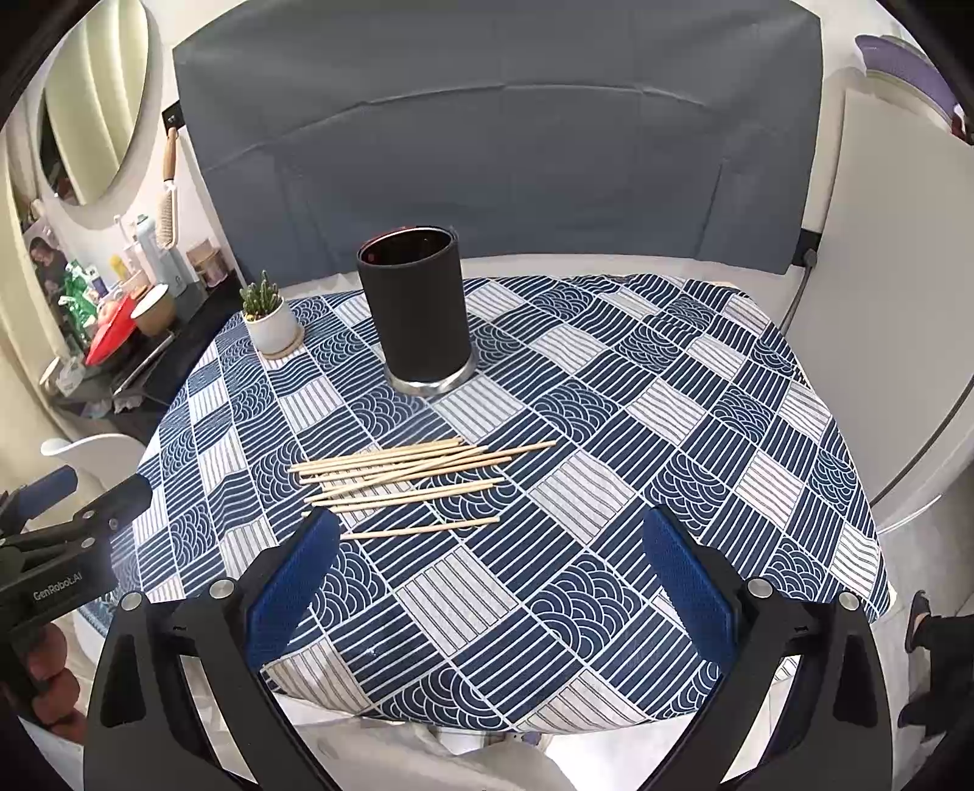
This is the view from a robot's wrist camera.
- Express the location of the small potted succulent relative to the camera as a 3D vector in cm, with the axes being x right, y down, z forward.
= -30.8, -11.6, 47.1
